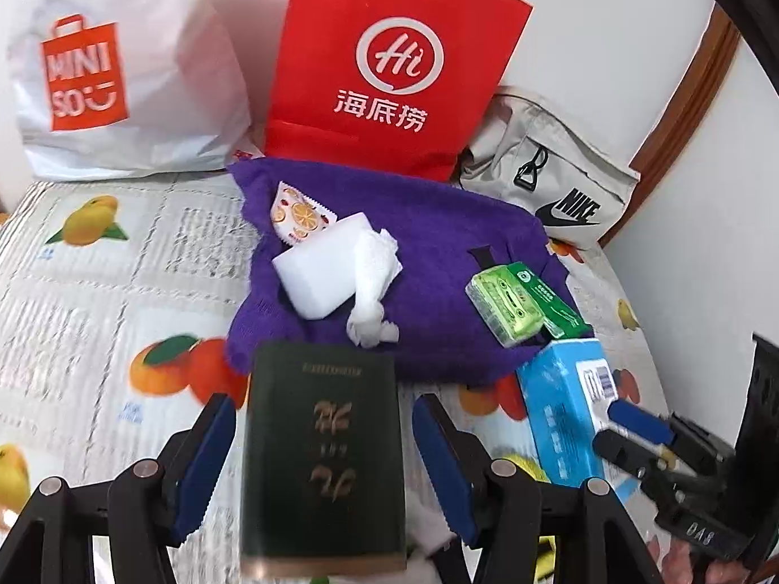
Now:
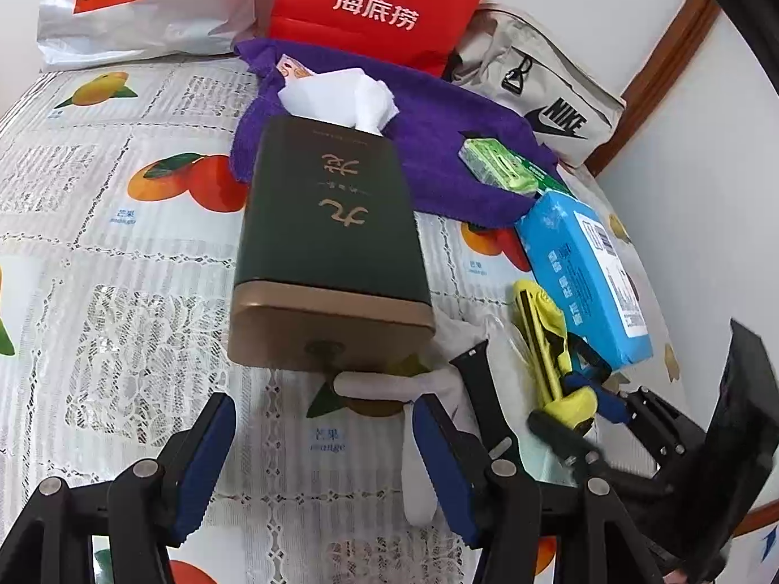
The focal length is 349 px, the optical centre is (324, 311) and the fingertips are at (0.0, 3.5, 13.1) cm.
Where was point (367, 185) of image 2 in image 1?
[357, 439]
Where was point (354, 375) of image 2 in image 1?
[342, 576]
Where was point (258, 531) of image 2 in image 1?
out of view
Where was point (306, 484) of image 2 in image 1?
out of view
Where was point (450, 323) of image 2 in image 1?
[429, 520]
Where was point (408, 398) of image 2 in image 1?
out of view
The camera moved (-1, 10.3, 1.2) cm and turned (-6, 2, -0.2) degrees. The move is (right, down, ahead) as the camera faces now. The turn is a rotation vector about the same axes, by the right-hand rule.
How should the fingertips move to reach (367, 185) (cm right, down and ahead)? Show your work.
Same point in image 1: (357, 439)
Lens distortion: small
Corrected for the turn = (357, 439) rotated by (6, -2, 0.2) degrees = (344, 399)
Shift in y = 399 - 185 = 214 px
Pixels from centre = 399 - 311 = 88 px
Depth = (focal length × move down - pixels from centre × move ahead) / shift = (349 × 10.3 - 88 × 1.2) / 214 = (3594.7 - 105.6) / 214 = 3489.1 / 214 = 16.3 cm
Right of the camera ≈ 2.1 cm
Down from the camera ≈ -6.2 cm
Offset = (right, down, depth) - fingertips = (2.1, -6.2, 16.3) - (0.0, 3.5, 13.1) = (2.1, -9.7, 3.2) cm
Would the fingertips close on that exact spot? no
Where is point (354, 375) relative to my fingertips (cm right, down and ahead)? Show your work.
Same point in image 1: (342, 576)
Lens distortion: too large to triangulate
Estimated depth ≈ 16.5 cm
Right of the camera = (x - centre x) × depth / focal length = (354 - 324) × 16.5 / 349 = 1.4 cm
Down from the camera = (y - centre y) × depth / focal length = (375 - 311) × 16.5 / 349 = 3.0 cm
Offset = (right, down, depth) - fingertips = (1.4, 3.0, 16.5) - (0.0, 3.5, 13.1) = (1.4, -0.5, 3.4) cm
Would the fingertips close on that exact spot? no
